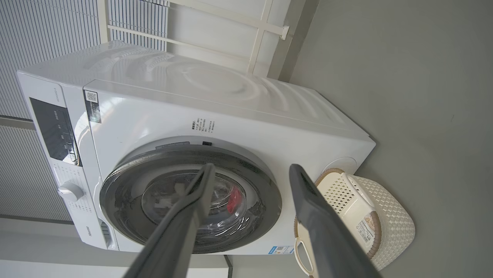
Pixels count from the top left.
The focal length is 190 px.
Is the width of the white dial above 8 cm?
no

Estimate the distance from the camera to the dark control panel. (Unit: cm) Reply in plain English.
That's 39.6 cm.

How far off is the white dial from whoever took this picture? (Unit: cm) Reply in plain English.
Depth: 47.5 cm.

